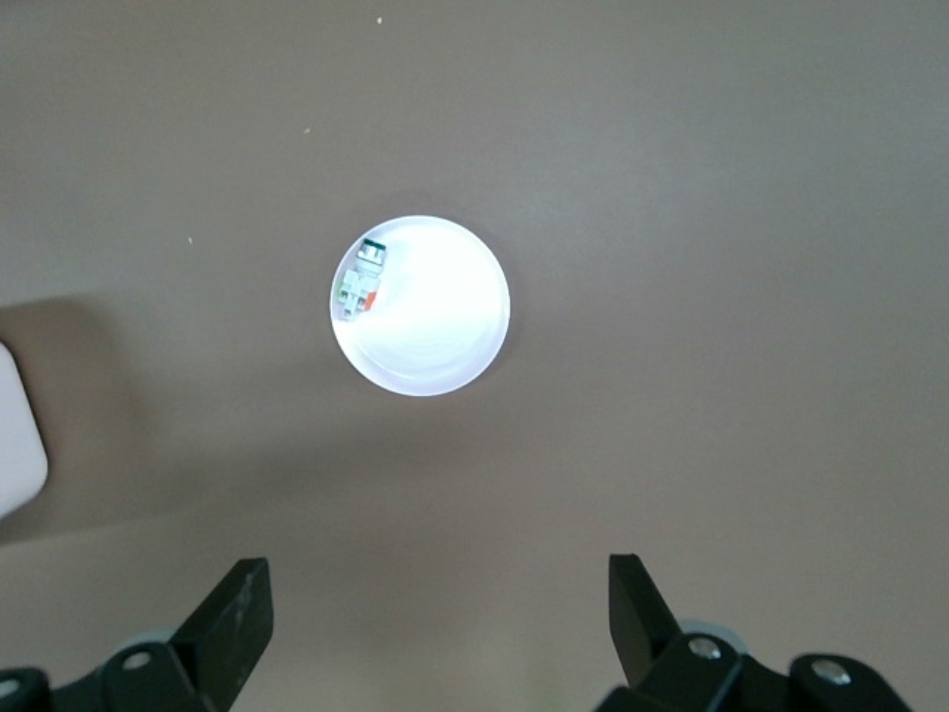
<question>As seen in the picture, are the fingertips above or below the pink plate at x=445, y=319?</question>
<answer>In the picture, the fingertips are below the pink plate at x=445, y=319.</answer>
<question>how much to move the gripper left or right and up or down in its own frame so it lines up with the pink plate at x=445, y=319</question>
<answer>Shift 1.9 cm to the left and 4.9 cm up.</answer>
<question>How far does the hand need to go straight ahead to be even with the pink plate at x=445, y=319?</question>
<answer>44.6 cm from the fingertips.</answer>
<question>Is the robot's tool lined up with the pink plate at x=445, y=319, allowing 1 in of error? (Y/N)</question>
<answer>N</answer>
